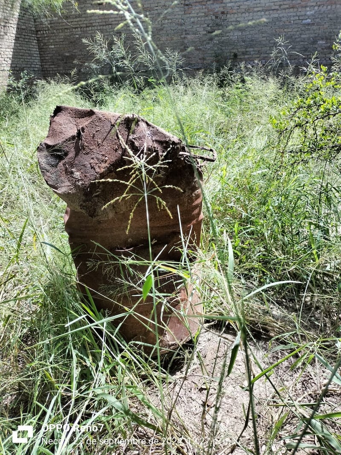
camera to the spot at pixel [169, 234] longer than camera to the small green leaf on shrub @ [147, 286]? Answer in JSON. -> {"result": true}
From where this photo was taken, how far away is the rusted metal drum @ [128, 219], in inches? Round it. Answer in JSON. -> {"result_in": 46}
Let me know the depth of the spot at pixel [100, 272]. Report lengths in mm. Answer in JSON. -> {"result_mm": 1232}
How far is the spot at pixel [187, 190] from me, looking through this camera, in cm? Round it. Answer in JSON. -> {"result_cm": 120}
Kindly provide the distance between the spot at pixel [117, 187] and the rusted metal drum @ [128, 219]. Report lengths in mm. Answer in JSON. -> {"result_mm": 104}
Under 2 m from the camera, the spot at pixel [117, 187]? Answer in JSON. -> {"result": true}
